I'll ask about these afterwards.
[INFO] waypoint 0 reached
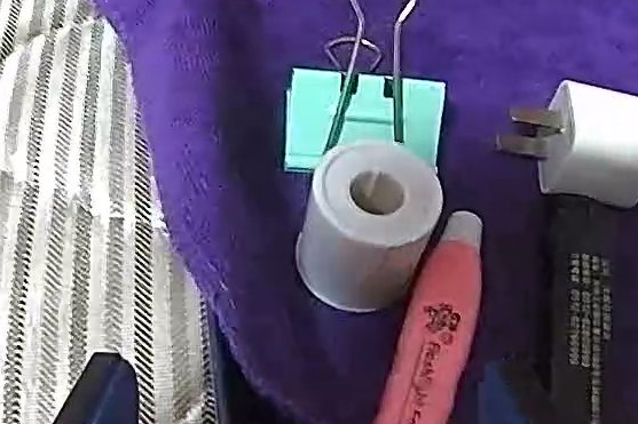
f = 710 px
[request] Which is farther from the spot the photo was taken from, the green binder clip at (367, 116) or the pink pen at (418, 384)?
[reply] The green binder clip
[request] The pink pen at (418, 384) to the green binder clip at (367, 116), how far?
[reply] 2.8 in
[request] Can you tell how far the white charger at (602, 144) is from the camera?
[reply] 6.9 in
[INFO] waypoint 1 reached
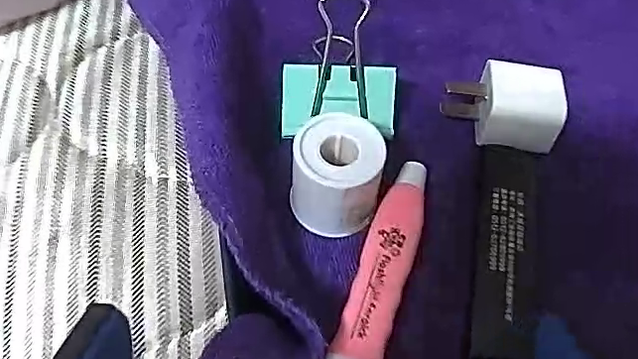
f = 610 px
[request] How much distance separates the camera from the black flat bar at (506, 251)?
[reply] 7.5 in
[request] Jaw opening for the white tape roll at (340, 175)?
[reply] 1.1 in
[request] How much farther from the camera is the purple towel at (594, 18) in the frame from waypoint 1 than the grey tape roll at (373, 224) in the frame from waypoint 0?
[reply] 5.1 in
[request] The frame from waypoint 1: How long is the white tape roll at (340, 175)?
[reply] 1.6 in
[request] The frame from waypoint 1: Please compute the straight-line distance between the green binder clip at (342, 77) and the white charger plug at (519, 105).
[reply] 2.5 in
